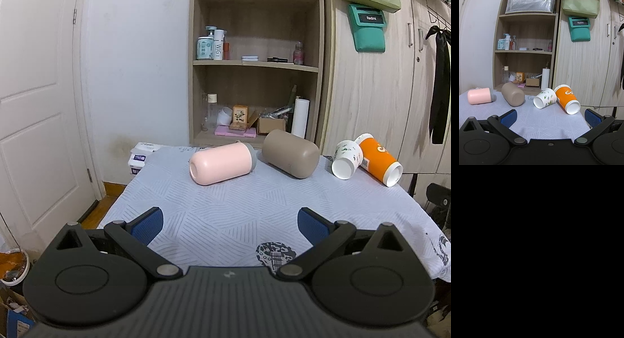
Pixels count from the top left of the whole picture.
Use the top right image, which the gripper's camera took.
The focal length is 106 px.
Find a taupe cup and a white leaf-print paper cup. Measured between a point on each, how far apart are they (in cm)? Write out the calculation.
Taupe cup: at (513, 96), depth: about 38.5 cm
White leaf-print paper cup: at (545, 98), depth: about 41.3 cm
Gap across the image: about 12.0 cm
Depth gap = 41.3 - 38.5 = 2.8 cm
Distance = sqrt(gap across the image^2 + depth gap^2) = sqrt(12.0^2 + 2.8^2) = 12.3 cm
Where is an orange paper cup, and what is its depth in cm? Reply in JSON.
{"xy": [567, 99], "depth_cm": 40.8}
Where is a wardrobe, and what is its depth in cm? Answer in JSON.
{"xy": [608, 58], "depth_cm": 66.9}
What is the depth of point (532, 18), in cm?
73.1
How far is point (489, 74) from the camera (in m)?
1.16
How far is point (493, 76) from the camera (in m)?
0.79
